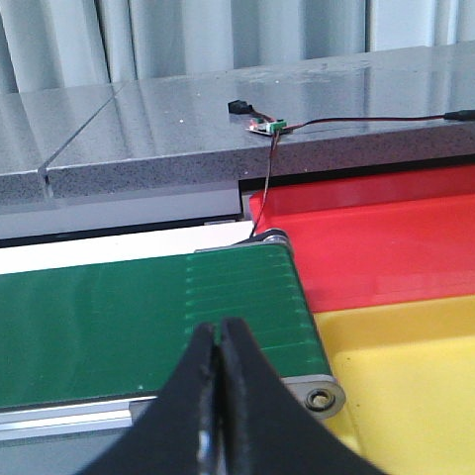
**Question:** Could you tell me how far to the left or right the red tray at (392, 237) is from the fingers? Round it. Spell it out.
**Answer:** Eighteen centimetres to the right

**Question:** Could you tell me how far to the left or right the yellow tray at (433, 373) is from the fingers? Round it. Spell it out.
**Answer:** Fifteen centimetres to the right

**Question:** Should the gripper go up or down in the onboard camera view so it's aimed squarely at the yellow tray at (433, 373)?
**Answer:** Down

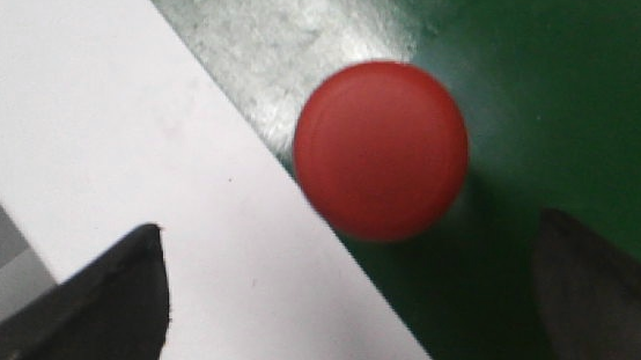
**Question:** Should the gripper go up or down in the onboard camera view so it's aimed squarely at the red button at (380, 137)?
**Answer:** Up

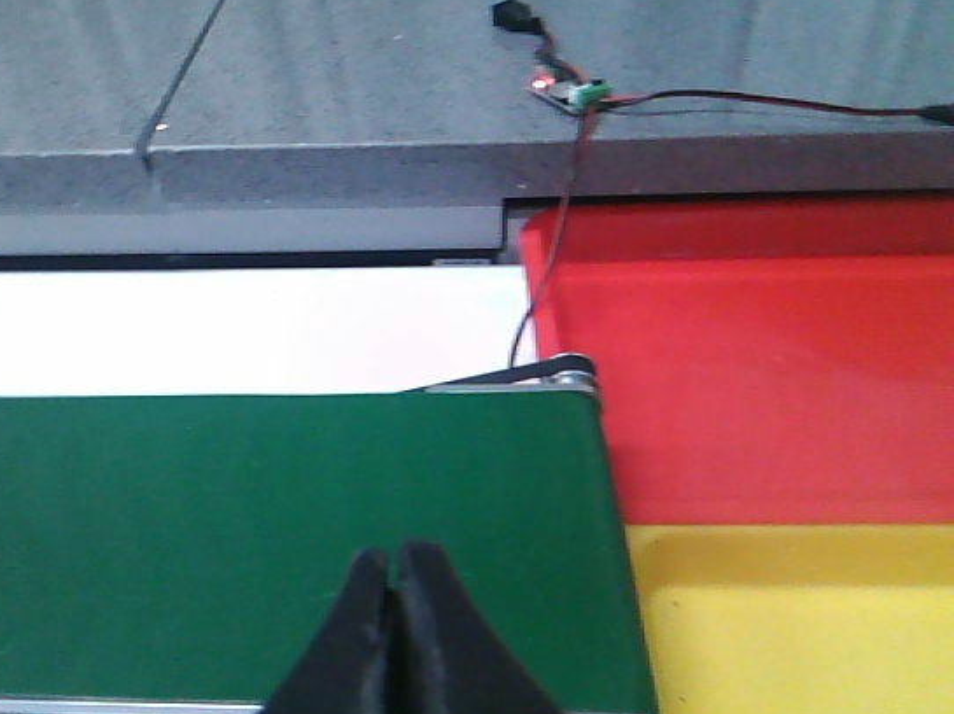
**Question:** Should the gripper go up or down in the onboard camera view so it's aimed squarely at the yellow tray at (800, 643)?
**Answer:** Down

